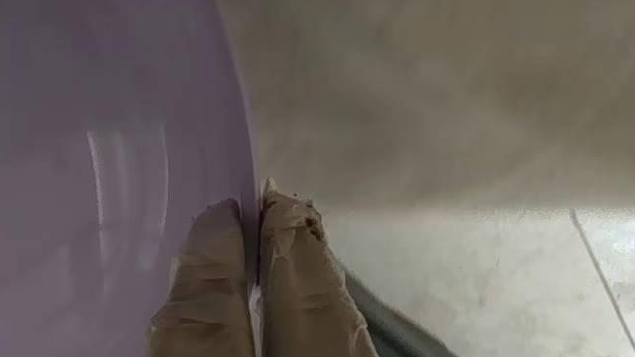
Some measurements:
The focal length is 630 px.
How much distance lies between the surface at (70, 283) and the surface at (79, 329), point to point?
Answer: 15 millimetres
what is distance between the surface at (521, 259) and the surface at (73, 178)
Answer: 556 millimetres
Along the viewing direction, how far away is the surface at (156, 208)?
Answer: 172 millimetres
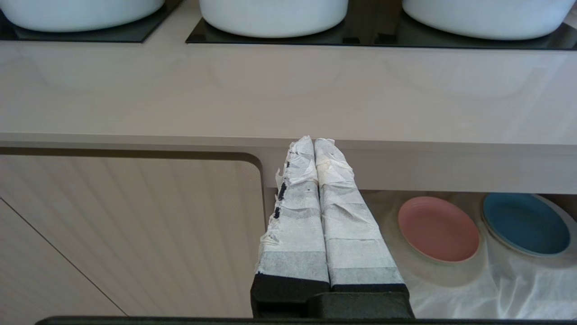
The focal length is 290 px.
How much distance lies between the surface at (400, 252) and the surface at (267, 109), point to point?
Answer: 514 millimetres
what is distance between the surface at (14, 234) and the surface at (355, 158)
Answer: 609 millimetres
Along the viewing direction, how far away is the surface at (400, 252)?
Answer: 709 millimetres
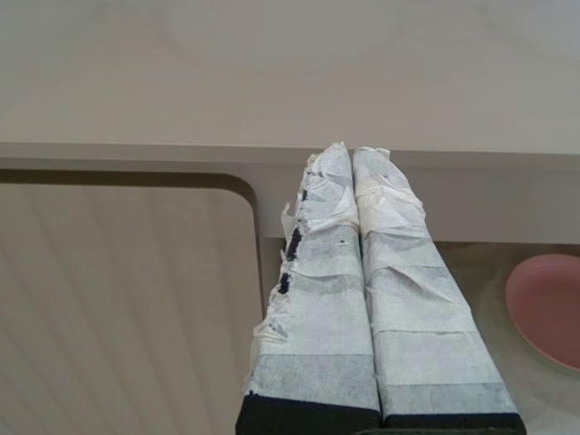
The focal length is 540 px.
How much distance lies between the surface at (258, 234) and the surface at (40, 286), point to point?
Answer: 204 millimetres
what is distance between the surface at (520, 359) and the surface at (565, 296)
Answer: 125 millimetres
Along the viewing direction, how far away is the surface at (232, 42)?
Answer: 454 millimetres
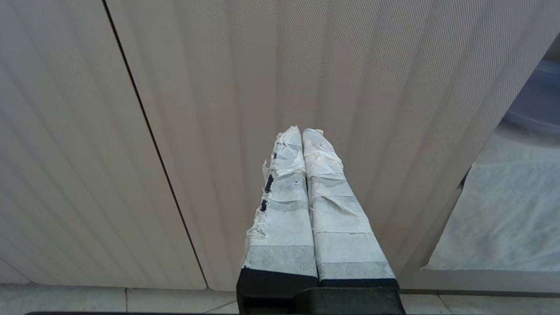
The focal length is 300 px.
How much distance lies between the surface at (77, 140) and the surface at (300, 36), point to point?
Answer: 300 millimetres
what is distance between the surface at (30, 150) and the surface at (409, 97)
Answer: 468 millimetres
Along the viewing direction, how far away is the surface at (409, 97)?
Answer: 322 millimetres
